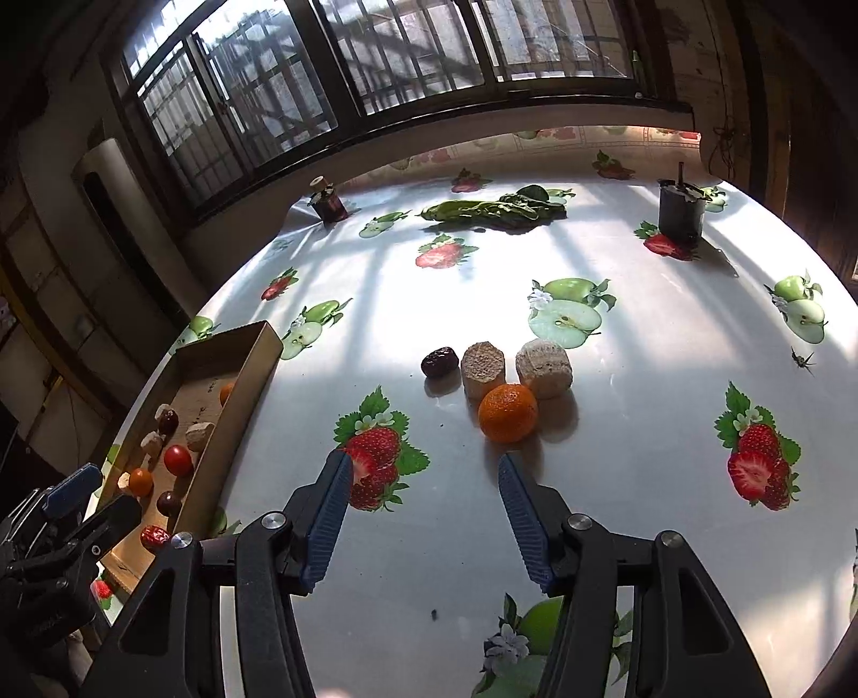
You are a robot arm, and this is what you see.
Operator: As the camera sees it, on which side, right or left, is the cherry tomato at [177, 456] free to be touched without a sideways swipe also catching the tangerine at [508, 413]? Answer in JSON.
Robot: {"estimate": "left"}
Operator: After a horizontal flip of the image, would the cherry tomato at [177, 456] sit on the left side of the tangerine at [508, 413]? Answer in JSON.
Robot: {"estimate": "no"}
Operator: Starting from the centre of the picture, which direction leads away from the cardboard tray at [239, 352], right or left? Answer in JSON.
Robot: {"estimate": "right"}
